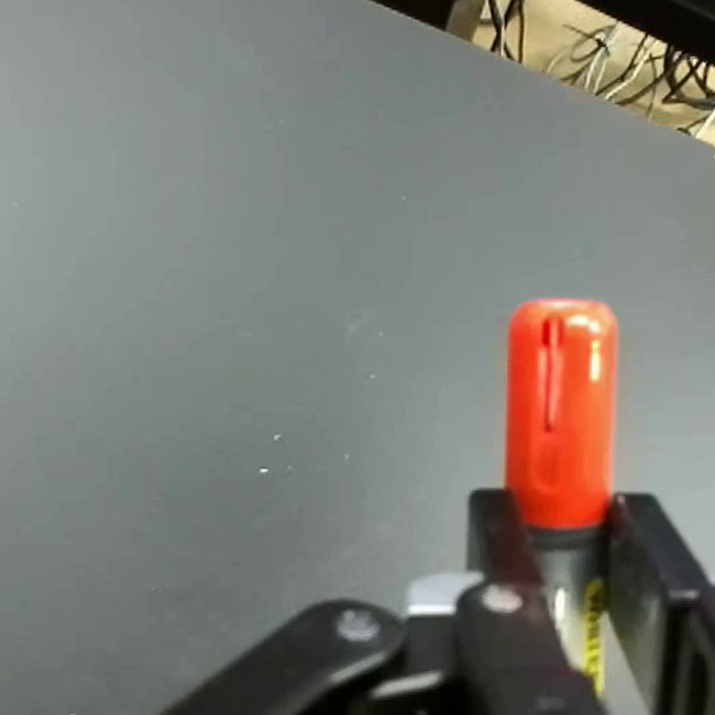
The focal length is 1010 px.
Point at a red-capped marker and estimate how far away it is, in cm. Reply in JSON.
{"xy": [564, 330], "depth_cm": 16.6}
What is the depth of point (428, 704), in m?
0.120
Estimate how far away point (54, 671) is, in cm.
29.8
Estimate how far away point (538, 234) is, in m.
0.391
